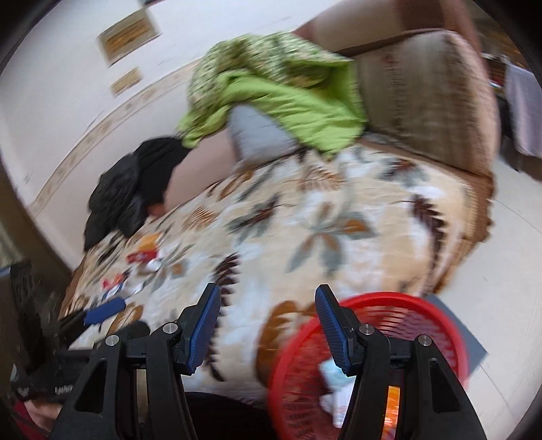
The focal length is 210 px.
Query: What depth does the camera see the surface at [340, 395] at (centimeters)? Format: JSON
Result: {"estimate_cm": 21.2}
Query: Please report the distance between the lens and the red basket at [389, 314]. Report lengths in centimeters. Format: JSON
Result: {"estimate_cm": 20.7}
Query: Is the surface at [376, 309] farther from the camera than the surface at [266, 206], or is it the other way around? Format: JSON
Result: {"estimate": "surface at [266, 206]"}
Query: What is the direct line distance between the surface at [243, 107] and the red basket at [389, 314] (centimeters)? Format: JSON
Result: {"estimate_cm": 80.2}
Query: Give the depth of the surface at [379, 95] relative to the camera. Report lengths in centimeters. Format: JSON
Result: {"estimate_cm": 44.8}
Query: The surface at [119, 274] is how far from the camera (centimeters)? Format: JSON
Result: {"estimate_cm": 47.9}
